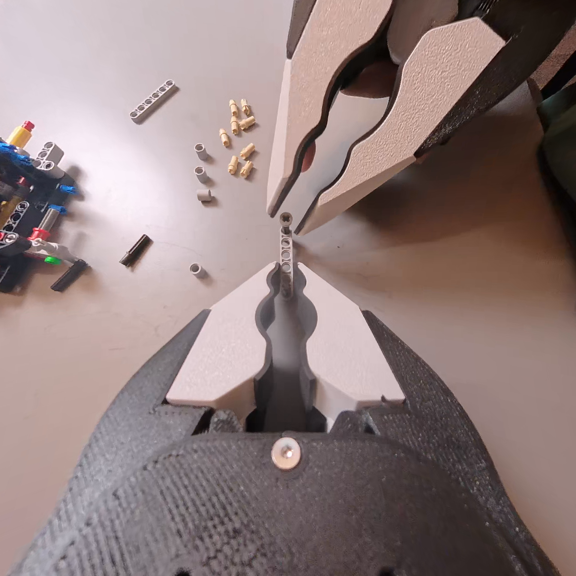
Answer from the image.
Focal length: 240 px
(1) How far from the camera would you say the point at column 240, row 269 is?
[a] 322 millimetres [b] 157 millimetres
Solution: [b] 157 millimetres
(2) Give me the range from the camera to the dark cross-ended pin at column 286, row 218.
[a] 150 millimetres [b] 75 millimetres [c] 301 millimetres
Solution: [a] 150 millimetres
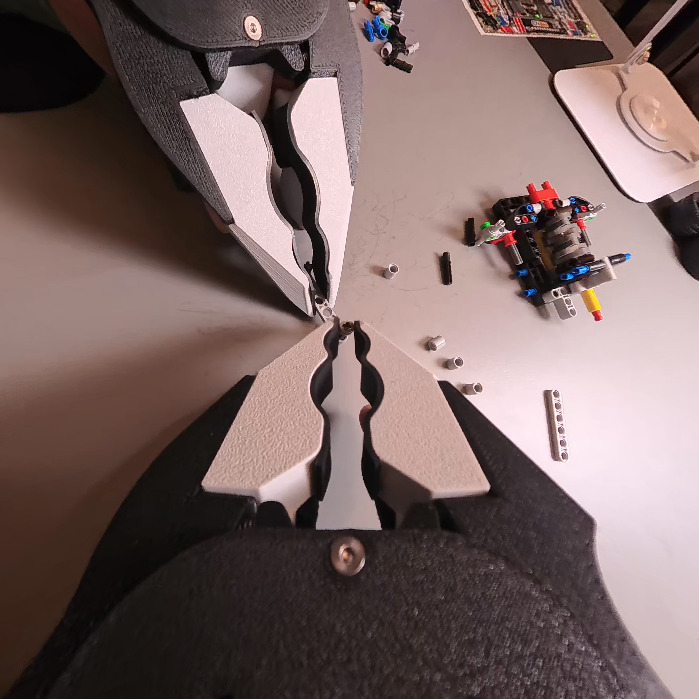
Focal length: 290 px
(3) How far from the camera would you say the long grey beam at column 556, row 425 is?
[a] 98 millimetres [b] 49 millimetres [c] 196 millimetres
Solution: [c] 196 millimetres
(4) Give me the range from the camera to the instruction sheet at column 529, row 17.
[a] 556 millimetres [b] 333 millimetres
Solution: [b] 333 millimetres
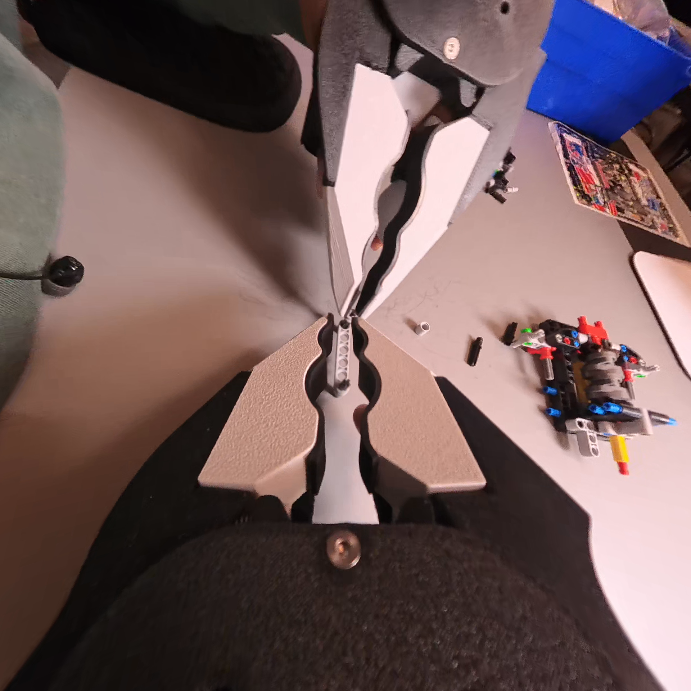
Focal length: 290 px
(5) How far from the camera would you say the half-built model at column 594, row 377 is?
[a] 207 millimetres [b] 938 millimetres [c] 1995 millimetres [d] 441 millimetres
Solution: [a] 207 millimetres
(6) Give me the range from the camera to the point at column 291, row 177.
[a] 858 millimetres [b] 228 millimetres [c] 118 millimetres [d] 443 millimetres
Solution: [b] 228 millimetres
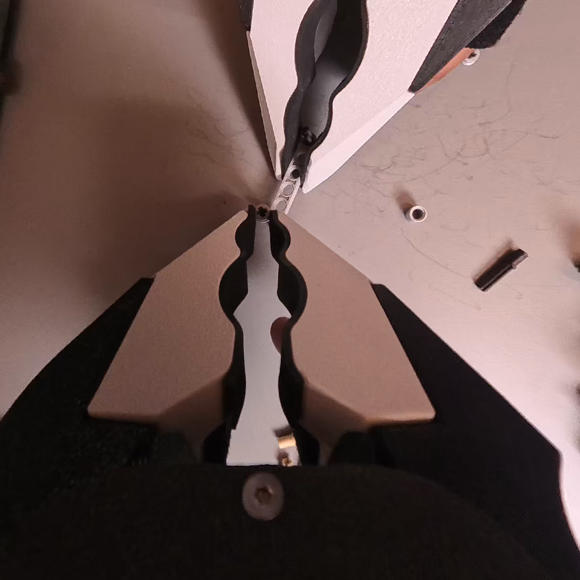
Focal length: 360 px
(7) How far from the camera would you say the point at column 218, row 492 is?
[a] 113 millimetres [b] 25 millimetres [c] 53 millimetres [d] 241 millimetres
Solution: [c] 53 millimetres
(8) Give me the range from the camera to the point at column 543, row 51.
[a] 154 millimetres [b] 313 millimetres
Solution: [a] 154 millimetres
